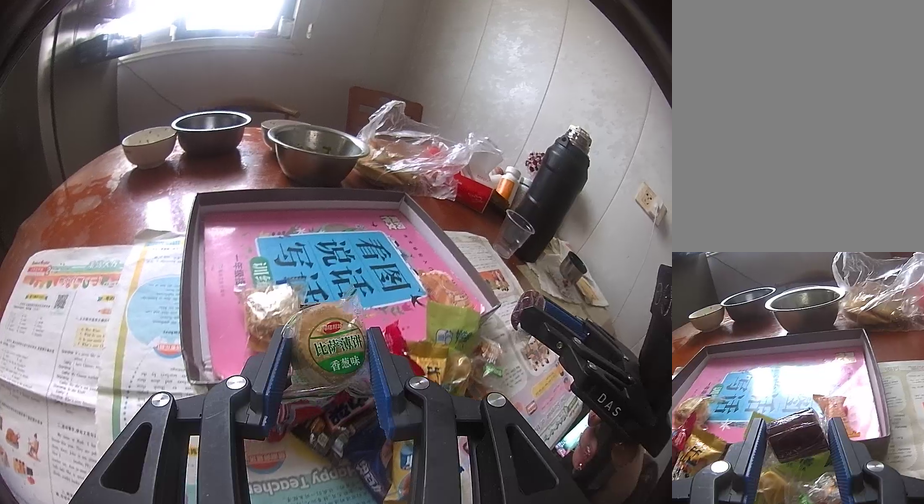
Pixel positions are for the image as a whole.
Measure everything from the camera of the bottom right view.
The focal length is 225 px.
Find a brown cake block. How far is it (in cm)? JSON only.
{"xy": [799, 435], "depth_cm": 11.3}
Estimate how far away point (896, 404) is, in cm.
25.3
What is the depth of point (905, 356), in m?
0.336
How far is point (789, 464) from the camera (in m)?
0.174
